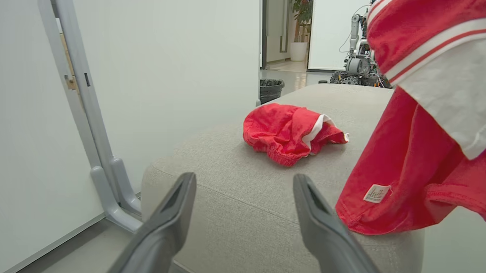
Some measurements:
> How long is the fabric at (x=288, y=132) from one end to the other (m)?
0.170 metres
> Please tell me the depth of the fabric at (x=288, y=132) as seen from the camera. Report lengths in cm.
44.9 centimetres
